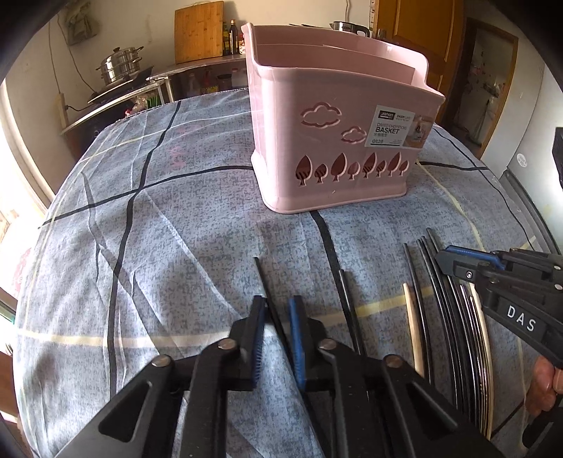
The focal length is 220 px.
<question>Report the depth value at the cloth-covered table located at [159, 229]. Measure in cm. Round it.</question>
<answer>Depth: 16 centimetres.</answer>
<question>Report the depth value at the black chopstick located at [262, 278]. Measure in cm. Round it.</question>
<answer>Depth: 14 centimetres.</answer>
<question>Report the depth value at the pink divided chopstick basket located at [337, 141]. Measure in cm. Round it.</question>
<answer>Depth: 13 centimetres.</answer>
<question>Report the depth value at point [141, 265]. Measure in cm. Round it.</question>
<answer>Depth: 14 centimetres.</answer>
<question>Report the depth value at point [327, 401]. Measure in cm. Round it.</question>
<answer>Depth: 9 centimetres.</answer>
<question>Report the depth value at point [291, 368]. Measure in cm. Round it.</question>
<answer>Depth: 11 centimetres.</answer>
